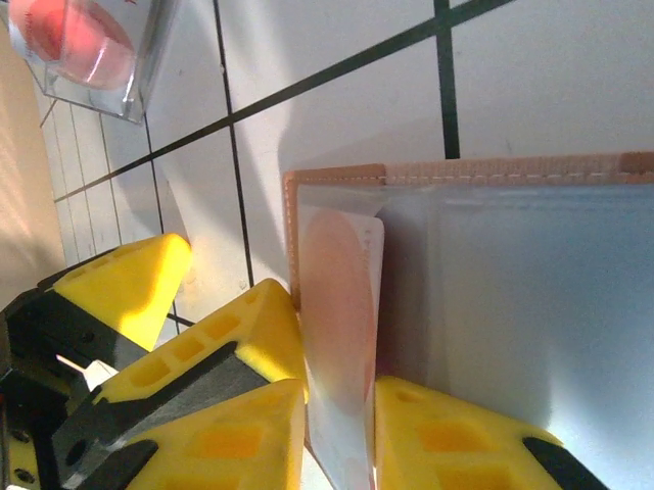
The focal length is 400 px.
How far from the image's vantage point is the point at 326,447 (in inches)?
4.96

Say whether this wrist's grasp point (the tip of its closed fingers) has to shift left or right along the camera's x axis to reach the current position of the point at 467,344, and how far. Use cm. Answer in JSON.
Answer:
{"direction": "right", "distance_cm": 2.9}

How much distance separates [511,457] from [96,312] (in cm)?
19.6

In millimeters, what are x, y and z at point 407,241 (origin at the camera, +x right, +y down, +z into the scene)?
(19, -2, 96)

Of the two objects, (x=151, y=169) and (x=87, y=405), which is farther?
(x=151, y=169)

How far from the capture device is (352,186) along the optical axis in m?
0.114

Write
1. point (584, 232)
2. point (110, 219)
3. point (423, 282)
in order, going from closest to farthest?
point (584, 232), point (423, 282), point (110, 219)

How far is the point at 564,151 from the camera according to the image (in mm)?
74

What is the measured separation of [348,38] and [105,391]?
4.56 inches

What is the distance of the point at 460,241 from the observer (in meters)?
0.086

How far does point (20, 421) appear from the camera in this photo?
133mm

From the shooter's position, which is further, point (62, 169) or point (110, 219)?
point (62, 169)

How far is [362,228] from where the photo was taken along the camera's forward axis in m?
0.093

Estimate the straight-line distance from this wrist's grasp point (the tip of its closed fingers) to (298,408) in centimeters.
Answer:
1.2

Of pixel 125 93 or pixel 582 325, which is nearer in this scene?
pixel 582 325

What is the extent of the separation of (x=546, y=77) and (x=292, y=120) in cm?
8.0

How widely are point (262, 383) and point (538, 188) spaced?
0.279 feet

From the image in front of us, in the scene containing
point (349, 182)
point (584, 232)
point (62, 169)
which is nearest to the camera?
point (584, 232)

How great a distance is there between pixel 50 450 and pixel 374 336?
0.118 meters

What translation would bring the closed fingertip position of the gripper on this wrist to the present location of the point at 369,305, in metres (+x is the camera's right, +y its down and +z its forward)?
(0.008, -0.021, 0.001)

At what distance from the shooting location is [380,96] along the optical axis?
4.16 inches

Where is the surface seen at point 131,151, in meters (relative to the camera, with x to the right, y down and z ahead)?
(-0.129, -0.065, 0.265)

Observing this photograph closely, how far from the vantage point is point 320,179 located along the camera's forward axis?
12.8 centimetres

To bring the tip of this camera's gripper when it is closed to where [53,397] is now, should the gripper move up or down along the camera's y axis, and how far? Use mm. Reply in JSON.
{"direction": "down", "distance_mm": 20}

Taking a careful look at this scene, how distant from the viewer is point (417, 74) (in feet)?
0.316

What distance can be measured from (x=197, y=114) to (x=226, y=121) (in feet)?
0.088

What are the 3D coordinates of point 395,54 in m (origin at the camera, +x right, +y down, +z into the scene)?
(0.017, -0.048, 0.100)
